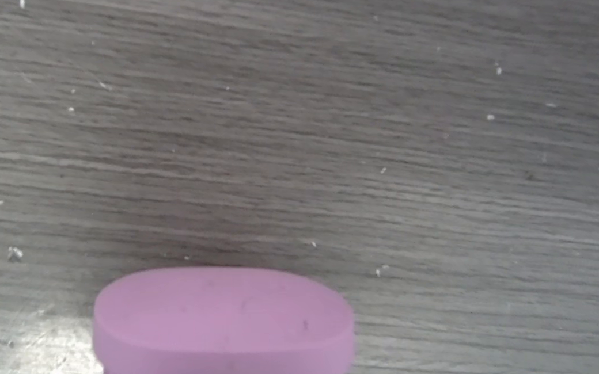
Find the distance between the spot at x=26, y=114 and the camera. Round it.

10 cm.

Find the distance between the spot at x=234, y=358 and the camera. Round it.

8 cm.

Find the distance between the spot at x=79, y=142 and the camera. Round it.

10 cm.

Find the distance between the spot at x=498, y=289 and the camera. Round it.

16 cm.

Find the distance between the spot at x=91, y=151 and the camera. Round it.

10 cm.

